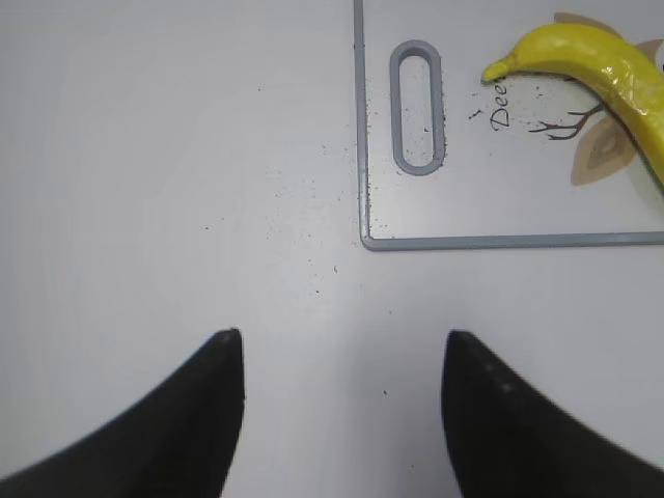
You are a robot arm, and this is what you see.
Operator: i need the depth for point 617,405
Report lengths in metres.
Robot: 0.358 metres
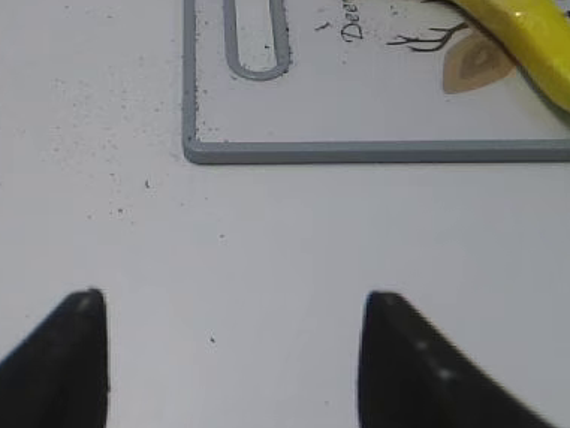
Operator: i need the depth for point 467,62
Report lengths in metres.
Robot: 0.465 metres
